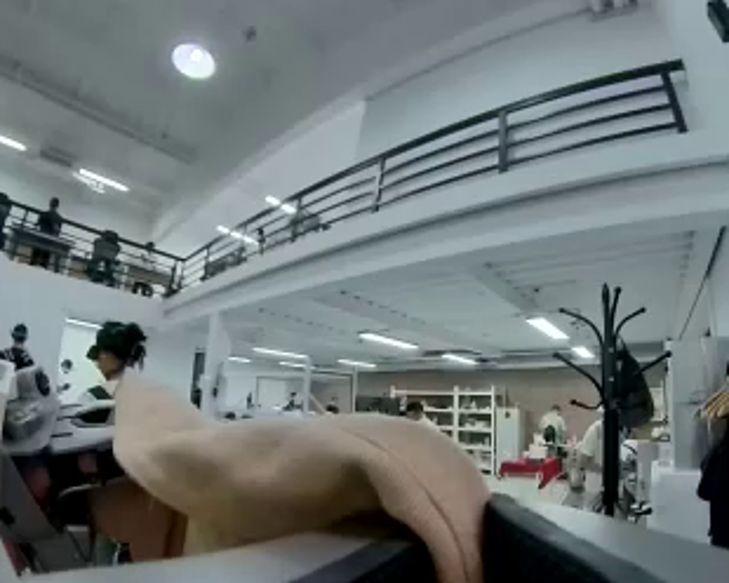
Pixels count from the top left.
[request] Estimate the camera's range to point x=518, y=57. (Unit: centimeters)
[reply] The camera is 291 cm from point x=518, y=57.
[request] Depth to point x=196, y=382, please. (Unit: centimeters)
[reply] It's about 610 cm away.
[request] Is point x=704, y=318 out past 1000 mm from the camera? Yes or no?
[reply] Yes.
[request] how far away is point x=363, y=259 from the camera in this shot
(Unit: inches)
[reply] I'd estimate 118 in.
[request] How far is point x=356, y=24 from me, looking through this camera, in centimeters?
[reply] Roughly 382 cm from the viewpoint.
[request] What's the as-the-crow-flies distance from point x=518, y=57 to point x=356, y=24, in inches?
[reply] It's about 79 in.
